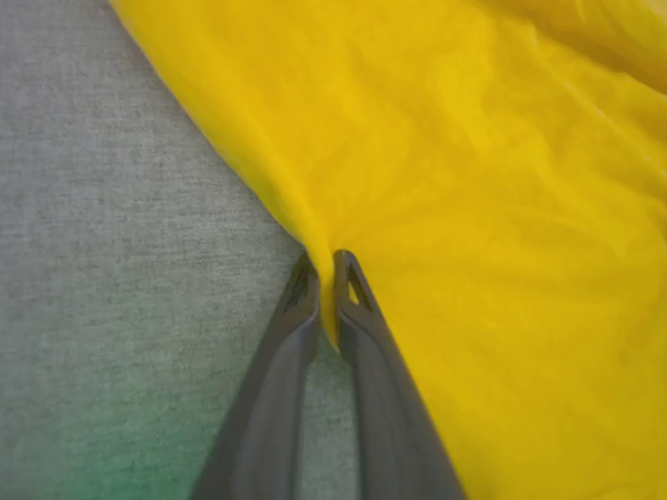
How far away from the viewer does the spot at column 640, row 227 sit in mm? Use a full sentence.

The depth of the spot at column 640, row 227 is 145 mm.

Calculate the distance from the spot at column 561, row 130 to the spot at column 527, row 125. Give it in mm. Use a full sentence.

From the spot at column 561, row 130 to the spot at column 527, row 125 it is 16 mm.

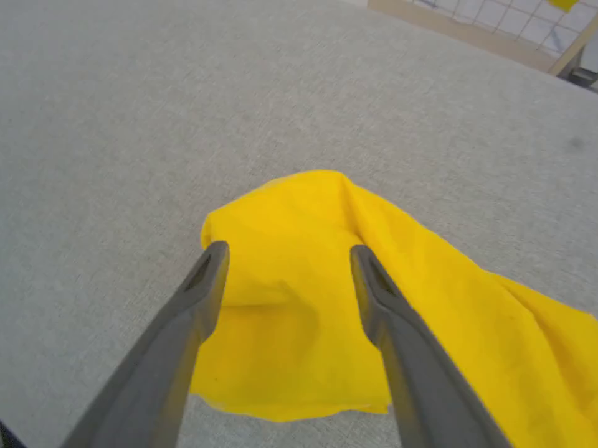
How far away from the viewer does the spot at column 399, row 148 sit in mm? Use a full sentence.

The depth of the spot at column 399, row 148 is 247 mm.

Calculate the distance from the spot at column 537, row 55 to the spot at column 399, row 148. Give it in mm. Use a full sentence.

From the spot at column 537, row 55 to the spot at column 399, row 148 it is 701 mm.

